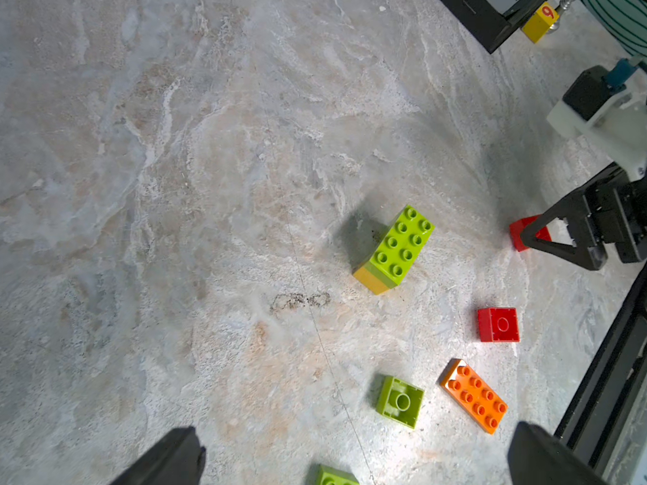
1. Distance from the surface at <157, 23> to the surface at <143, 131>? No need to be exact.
roughly 12cm
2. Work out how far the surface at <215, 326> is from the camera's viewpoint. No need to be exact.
roughly 29cm
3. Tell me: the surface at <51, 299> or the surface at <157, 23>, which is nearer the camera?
the surface at <51, 299>
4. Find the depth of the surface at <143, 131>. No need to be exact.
roughly 33cm
